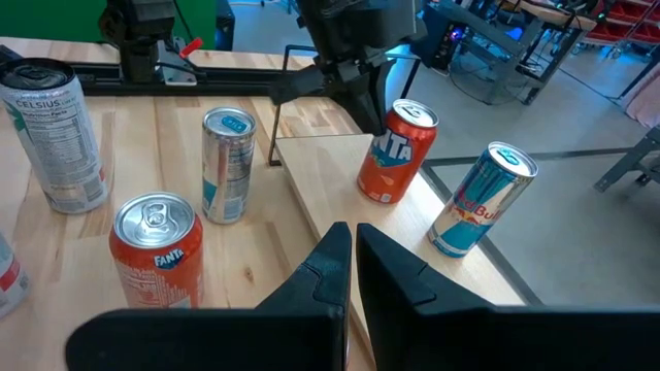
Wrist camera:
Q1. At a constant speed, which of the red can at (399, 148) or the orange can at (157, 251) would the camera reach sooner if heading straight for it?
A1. the orange can

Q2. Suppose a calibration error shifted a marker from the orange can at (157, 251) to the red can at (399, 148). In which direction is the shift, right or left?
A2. right

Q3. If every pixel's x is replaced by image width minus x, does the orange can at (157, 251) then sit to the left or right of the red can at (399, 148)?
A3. right

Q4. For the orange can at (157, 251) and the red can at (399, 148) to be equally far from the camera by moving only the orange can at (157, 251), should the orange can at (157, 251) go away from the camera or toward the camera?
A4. away from the camera

